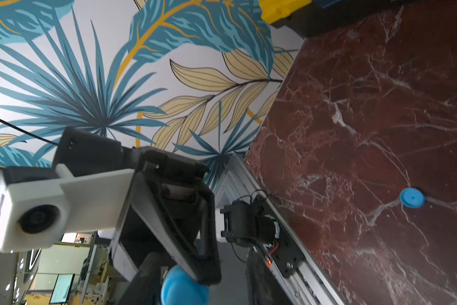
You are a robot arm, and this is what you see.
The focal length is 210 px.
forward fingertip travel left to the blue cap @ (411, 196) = 18.8 cm
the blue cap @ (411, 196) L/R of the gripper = right
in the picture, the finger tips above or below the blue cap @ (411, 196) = below
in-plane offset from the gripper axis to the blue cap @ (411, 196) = 31.6 cm to the right / 11.9 cm down
